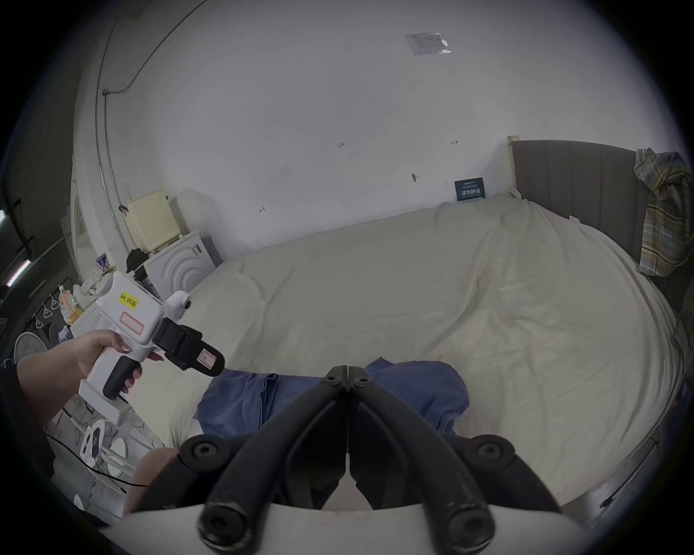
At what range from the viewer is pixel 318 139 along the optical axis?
0.976 meters

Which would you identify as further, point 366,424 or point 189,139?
point 189,139

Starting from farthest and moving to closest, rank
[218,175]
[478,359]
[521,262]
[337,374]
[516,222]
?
[218,175]
[516,222]
[521,262]
[478,359]
[337,374]

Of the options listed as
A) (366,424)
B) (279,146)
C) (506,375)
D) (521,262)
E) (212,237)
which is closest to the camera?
(366,424)

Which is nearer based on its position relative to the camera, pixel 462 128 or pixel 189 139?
pixel 462 128

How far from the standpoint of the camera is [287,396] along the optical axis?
0.301 metres

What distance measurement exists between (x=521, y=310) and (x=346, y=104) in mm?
1179

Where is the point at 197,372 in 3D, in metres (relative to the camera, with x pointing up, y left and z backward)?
(-0.251, 0.397, -0.414)

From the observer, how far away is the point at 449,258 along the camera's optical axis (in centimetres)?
51.2

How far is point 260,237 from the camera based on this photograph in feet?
4.563

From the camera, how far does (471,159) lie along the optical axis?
86.0 cm

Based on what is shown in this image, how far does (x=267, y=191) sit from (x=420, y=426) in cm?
140.2

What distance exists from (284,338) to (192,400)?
0.289m

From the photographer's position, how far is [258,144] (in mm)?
1035

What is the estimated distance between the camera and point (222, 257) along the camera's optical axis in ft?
5.187

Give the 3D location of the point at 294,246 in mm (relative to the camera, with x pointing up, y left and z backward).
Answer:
(168, 283, -1071)

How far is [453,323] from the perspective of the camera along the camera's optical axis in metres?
0.334

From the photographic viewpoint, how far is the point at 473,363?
0.841 ft

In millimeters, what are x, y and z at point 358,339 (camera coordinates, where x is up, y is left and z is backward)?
(-118, -22, -384)

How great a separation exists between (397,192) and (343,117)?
51.8 centimetres

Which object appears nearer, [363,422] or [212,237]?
[363,422]

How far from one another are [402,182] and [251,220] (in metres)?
1.038

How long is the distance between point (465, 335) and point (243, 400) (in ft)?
1.363
